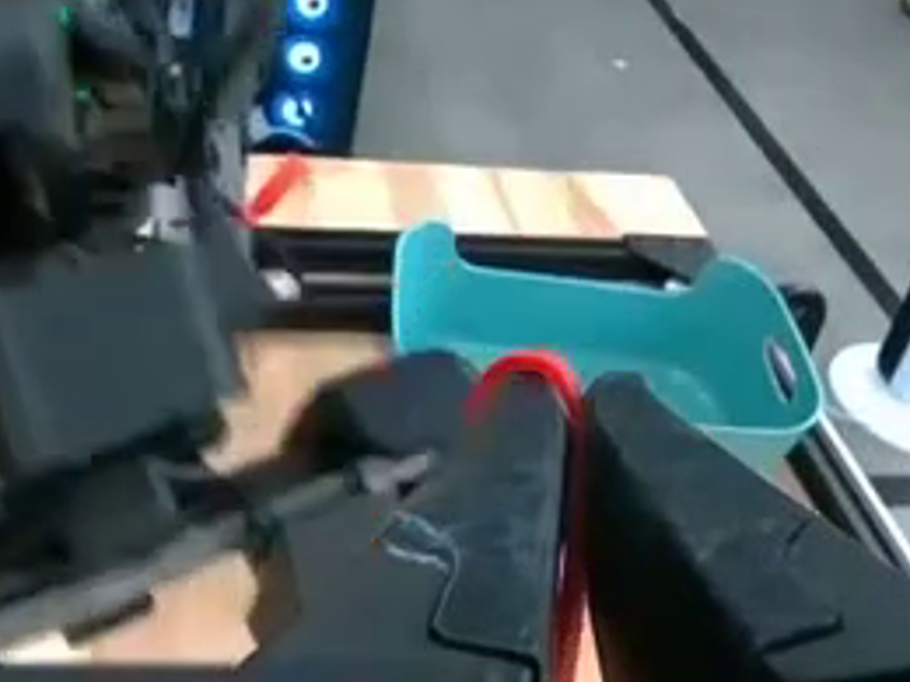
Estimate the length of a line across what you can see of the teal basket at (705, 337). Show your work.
Real span ~ 21.8 cm
Opposite edges: (396, 249), (821, 390)
Apparent span = sqrt((821 - 396)**2 + (390 - 249)**2) = 448 px
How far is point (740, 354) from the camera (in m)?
0.611
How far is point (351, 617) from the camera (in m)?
0.063
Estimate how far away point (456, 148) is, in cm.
249.7
